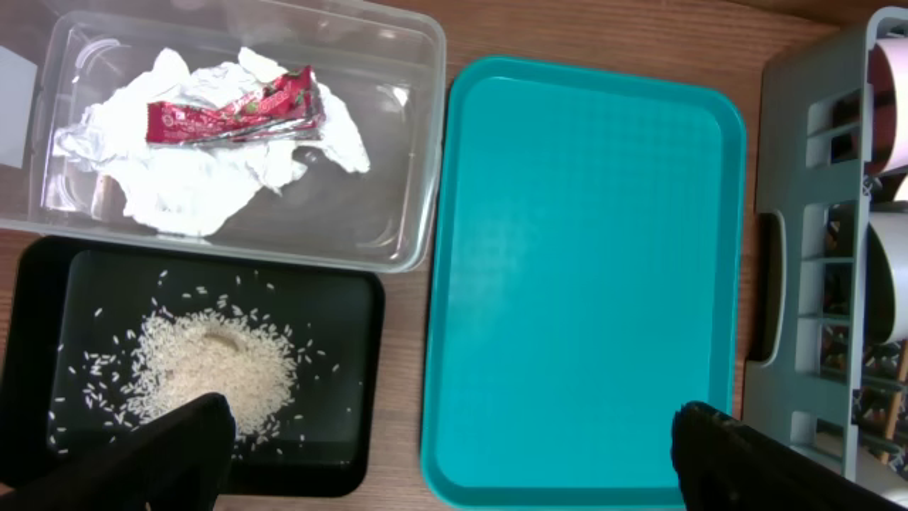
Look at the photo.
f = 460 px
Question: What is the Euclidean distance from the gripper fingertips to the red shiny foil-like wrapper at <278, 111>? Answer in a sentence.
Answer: The distance separating the red shiny foil-like wrapper at <278, 111> from the fingertips is 337 mm.

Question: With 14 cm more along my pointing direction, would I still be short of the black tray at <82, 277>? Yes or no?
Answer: Yes

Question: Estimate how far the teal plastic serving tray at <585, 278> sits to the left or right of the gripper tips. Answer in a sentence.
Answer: The lateral move that lines the hand up with the teal plastic serving tray at <585, 278> is 124 mm right.

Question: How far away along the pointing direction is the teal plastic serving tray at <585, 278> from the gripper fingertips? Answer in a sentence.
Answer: Looking down the gripper's axis, the fingertips are behind the teal plastic serving tray at <585, 278> by 321 mm.

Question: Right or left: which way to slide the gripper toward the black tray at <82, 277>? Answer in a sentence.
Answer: With respect to the fingers, the black tray at <82, 277> is located on the left.

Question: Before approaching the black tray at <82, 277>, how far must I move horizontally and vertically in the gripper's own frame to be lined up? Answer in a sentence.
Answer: To line the gripper up with the black tray at <82, 277> in its own frame, it should move 309 mm left and 109 mm down.

